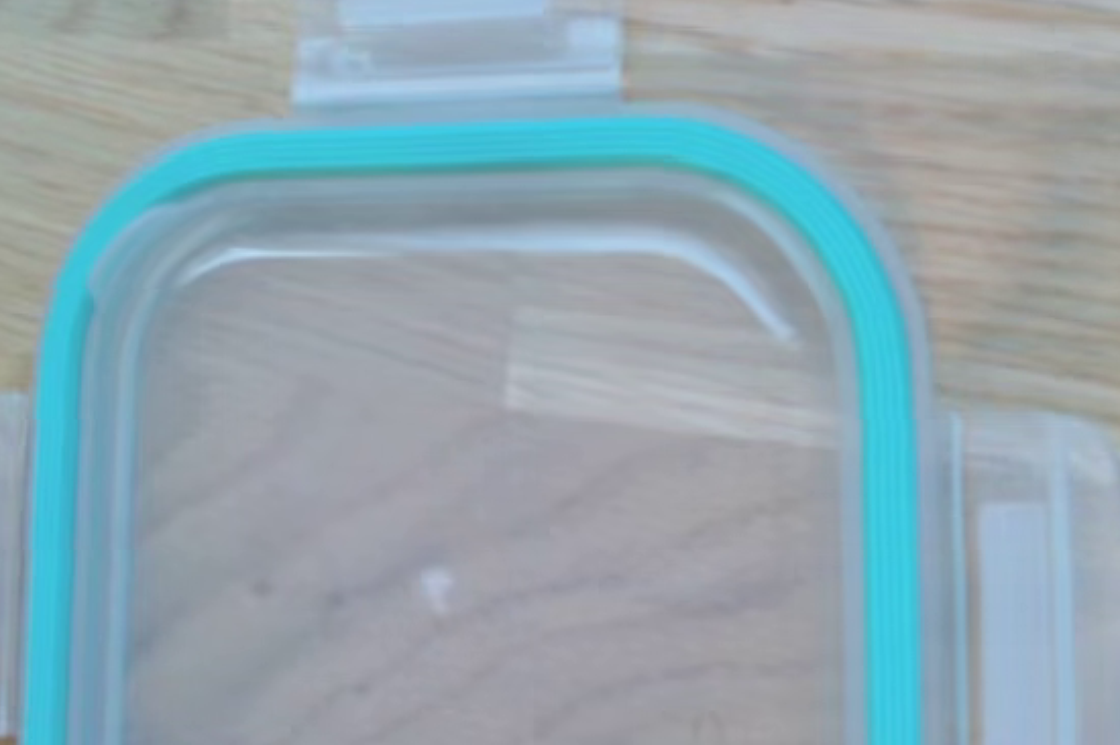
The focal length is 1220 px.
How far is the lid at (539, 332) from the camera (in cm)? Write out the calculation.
Real size ≈ 12.5 cm
Edge pixels: (45, 332), (915, 332)
Size in pixels = 915 − 45 = 870 px
Distance from the camera = focal length × real size / size in pixels = 1220 × 12.5 / 870 = 17.5 cm
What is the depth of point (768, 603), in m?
0.160
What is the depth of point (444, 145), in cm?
17.5
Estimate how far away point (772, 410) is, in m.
0.162
